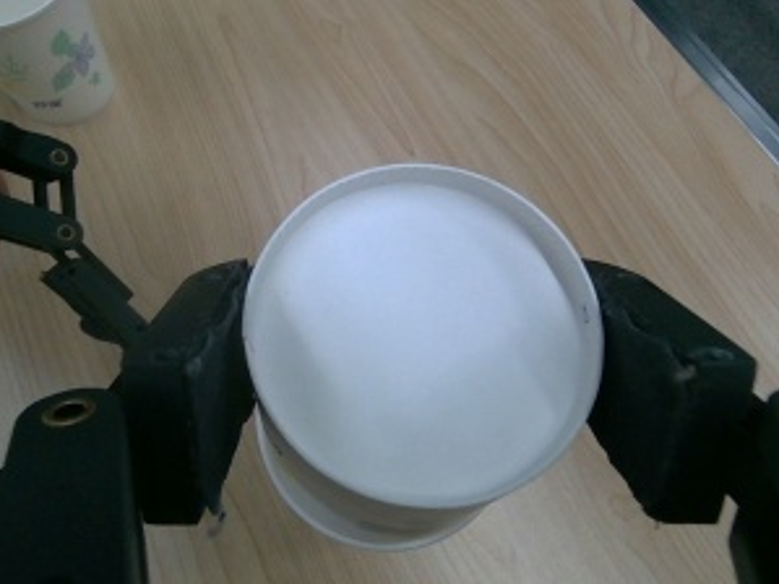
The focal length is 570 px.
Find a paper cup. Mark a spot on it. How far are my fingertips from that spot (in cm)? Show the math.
Where the fingertips would meet: at (407, 303), depth ≈ 11.2 cm
Paper cup: at (423, 327), depth ≈ 8.7 cm
Ahead = object depth - fingertip depth = 8.7 - 11.2 = -2.5 cm
Right of the fingertips ≈ 0.0 cm
Down from the fingertips ≈ 0.2 cm
Distance = √(ahead² + right² + down²) = √((-2.5)² + 0.0² + 0.2²) = 2.5 cm
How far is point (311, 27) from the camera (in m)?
0.350
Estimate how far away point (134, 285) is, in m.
0.284
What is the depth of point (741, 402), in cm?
6.7
